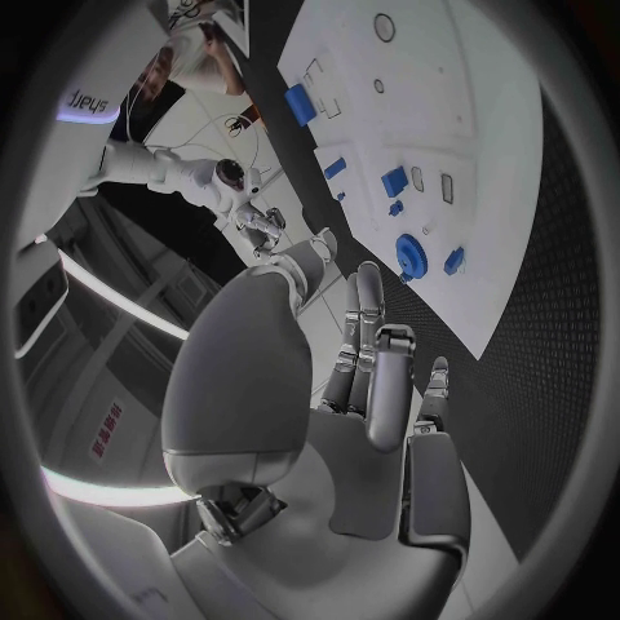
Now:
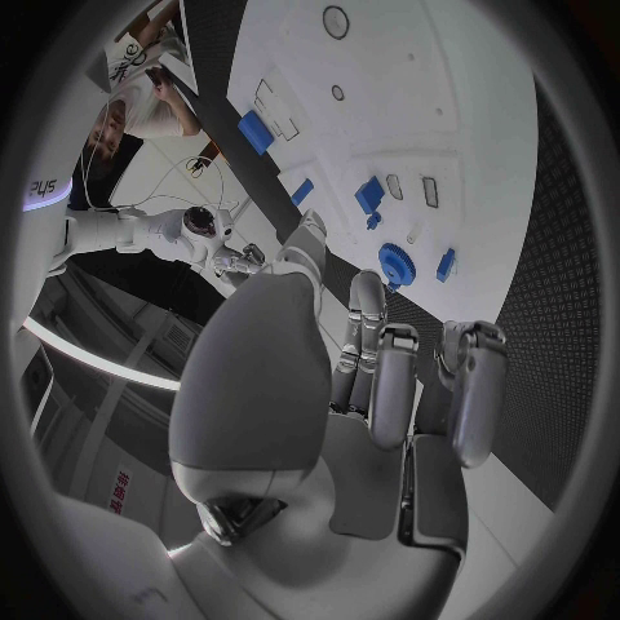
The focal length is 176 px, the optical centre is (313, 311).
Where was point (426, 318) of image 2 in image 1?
[431, 316]
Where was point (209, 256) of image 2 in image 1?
[234, 208]
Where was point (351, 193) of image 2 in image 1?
[379, 177]
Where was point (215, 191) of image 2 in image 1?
[249, 153]
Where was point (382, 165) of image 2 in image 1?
[409, 158]
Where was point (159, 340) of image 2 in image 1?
[172, 287]
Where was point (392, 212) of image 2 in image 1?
[412, 202]
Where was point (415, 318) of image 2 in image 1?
[420, 314]
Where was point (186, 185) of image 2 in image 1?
[222, 141]
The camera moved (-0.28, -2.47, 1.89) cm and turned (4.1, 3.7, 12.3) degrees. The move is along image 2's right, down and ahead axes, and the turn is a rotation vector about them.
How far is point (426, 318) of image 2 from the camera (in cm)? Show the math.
In image 1: (431, 316)
Lens distortion: too large to triangulate
Depth by eye ≈ 25.3 cm
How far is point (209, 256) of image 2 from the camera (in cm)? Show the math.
In image 1: (234, 208)
Lens distortion: too large to triangulate
Depth by eye ≈ 36.1 cm
